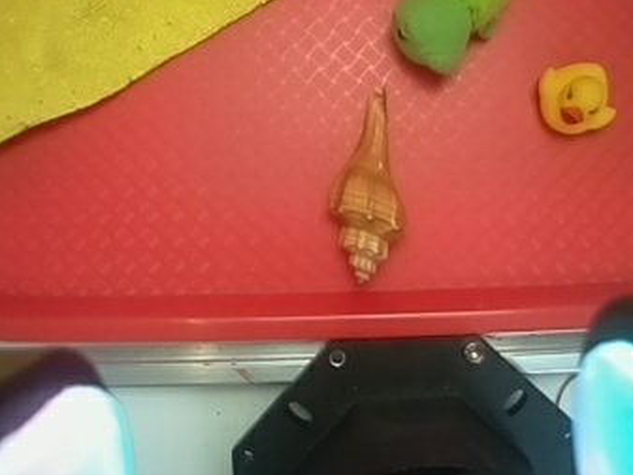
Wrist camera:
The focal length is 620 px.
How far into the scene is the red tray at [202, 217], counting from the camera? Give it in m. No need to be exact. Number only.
0.29

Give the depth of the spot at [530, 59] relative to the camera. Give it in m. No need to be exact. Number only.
0.28

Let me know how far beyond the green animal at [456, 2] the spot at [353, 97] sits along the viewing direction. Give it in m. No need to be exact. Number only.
0.04

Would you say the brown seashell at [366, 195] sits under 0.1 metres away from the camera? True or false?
False.

